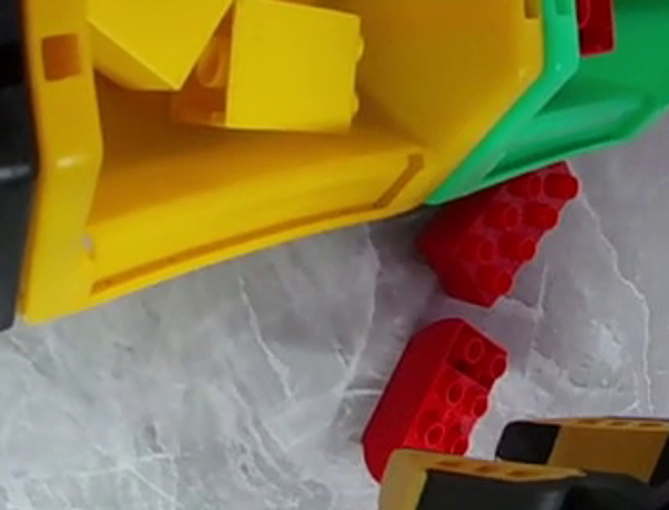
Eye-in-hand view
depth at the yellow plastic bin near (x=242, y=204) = 18.3 cm
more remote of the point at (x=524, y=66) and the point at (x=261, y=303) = the point at (x=261, y=303)
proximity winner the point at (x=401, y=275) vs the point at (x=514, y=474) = the point at (x=514, y=474)
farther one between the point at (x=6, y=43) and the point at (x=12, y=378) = the point at (x=12, y=378)
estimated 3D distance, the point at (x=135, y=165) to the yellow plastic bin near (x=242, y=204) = 2.9 cm
